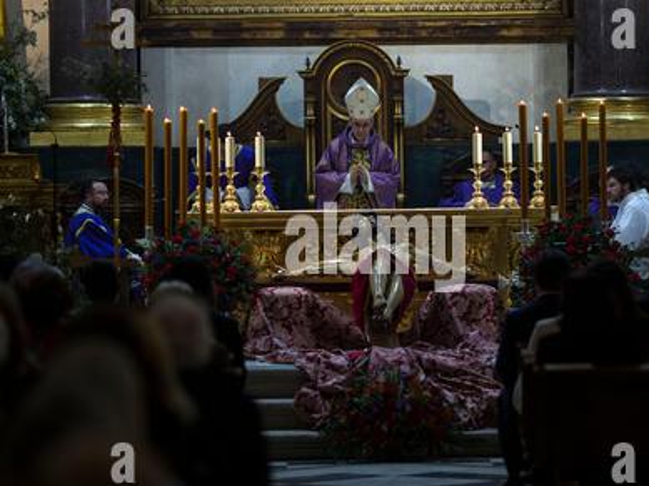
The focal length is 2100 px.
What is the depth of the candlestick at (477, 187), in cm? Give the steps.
Edges: (476, 162), (476, 208)
Real span ≈ 38.9 cm
Span in the image = 208 - 162 = 46 px
Distance = focal length × real span / span in the image = 2100 × 38.9 / 46 = 1775.9 cm
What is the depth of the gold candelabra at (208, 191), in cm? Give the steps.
Edges: (206, 172), (206, 212)
Real span ≈ 33.8 cm
Span in the image = 212 - 172 = 40 px
Distance = focal length × real span / span in the image = 2100 × 33.8 / 40 = 1774.5 cm
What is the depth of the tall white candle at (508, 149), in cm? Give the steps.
Edges: (507, 130), (507, 163)
Real span ≈ 27.1 cm
Span in the image = 163 - 130 = 33 px
Distance = focal length × real span / span in the image = 2100 × 27.1 / 33 = 1724.5 cm
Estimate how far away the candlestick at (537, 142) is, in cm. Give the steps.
Edges: (537, 126), (537, 163)
Real span ≈ 29.9 cm
Span in the image = 163 - 126 = 37 px
Distance = focal length × real span / span in the image = 2100 × 29.9 / 37 = 1697.0 cm
